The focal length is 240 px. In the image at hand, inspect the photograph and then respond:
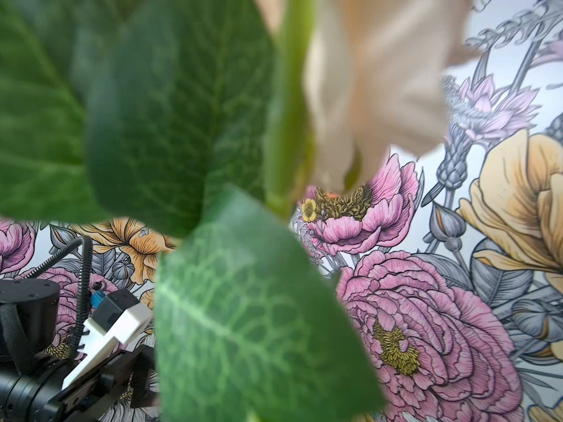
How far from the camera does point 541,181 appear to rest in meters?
0.32

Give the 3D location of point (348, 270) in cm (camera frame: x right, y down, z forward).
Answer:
(15.5, 13.1, 56.0)

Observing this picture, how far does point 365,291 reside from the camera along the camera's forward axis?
20.97 inches

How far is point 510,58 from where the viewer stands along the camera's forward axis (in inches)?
12.88

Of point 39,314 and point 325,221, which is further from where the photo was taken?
point 325,221

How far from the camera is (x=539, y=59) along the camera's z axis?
1.013 feet

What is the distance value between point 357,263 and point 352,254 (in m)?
0.02

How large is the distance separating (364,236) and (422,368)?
0.25m

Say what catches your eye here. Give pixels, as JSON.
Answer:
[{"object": "pale pink spray", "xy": [244, 311]}]

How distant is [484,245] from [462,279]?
6.0 centimetres

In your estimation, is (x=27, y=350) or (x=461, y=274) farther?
(x=461, y=274)

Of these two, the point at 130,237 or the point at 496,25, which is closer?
the point at 496,25

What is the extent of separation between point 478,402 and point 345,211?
14.47 inches

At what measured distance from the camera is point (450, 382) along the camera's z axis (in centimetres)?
41.7

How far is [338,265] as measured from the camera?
58.5 cm

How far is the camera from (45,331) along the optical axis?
23.4cm

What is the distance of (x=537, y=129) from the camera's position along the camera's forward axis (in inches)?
12.36

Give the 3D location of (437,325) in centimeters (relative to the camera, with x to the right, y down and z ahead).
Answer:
(27.0, 18.7, 42.4)
